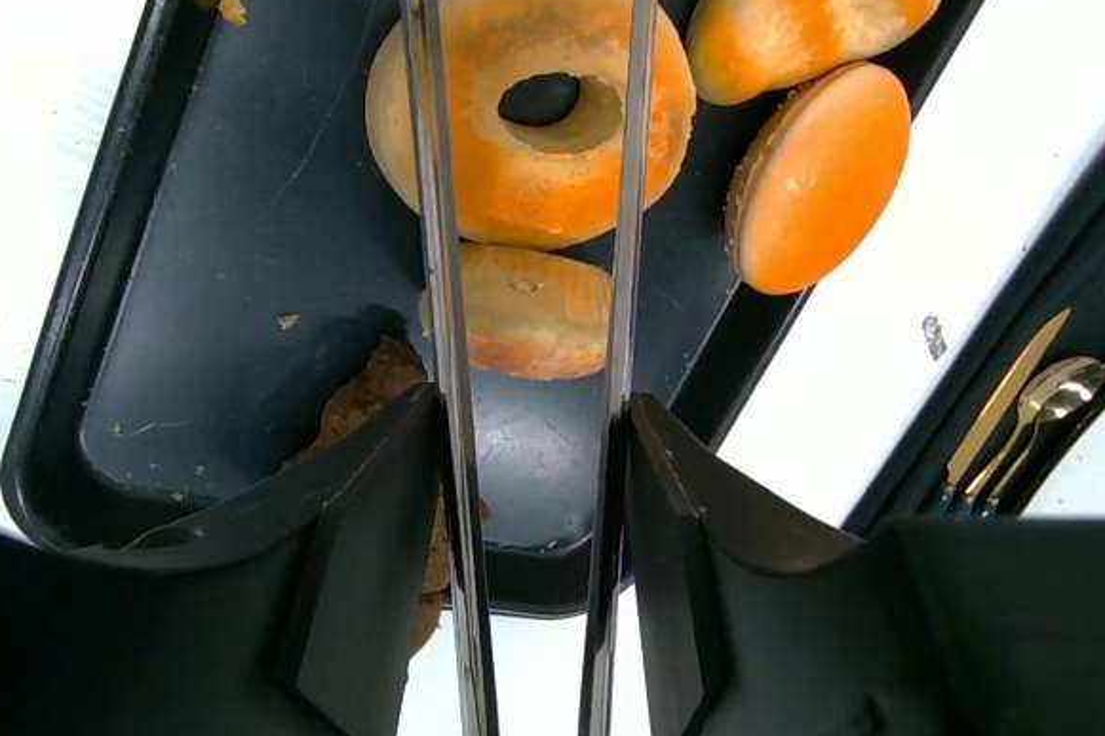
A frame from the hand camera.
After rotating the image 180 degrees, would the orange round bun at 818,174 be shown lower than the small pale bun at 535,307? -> Yes.
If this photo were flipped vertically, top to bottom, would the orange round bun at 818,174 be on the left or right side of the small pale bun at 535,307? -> Right.
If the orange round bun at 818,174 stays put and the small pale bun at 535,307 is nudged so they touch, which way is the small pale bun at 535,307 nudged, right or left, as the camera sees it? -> Right.
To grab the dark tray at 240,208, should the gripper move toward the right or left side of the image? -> Left.
